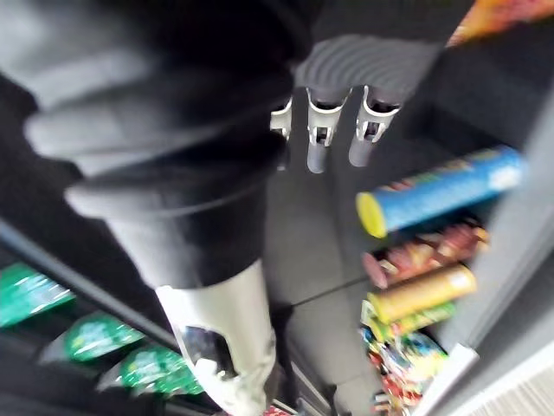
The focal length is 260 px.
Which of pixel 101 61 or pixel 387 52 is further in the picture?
pixel 387 52

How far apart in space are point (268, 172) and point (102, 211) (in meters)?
0.041

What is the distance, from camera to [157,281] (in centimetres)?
7.7

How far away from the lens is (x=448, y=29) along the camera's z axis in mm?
67

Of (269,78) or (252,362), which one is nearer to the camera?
(269,78)

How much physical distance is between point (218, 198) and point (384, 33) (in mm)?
60

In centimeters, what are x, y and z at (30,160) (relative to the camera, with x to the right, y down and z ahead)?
(-22.1, -5.4, 24.0)

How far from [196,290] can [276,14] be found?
6.8 centimetres

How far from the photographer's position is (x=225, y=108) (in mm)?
52

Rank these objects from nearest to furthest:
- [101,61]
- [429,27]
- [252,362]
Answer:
[101,61]
[429,27]
[252,362]

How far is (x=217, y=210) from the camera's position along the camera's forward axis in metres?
0.064

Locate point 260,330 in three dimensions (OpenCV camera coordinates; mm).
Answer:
(-3, 37, 87)

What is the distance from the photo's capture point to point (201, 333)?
8.0cm

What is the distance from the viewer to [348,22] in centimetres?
6.2

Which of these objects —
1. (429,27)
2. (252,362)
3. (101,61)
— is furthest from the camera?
(252,362)

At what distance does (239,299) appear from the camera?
0.257 feet

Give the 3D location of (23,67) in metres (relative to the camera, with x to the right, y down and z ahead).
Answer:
(-0.043, -0.027, 0.045)

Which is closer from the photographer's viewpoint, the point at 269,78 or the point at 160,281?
the point at 269,78

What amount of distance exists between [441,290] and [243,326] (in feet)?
1.495

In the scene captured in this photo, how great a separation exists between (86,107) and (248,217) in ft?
0.135

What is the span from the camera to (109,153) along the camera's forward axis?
0.054m

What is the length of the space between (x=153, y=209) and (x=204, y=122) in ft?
0.074

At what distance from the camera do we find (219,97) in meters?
0.051
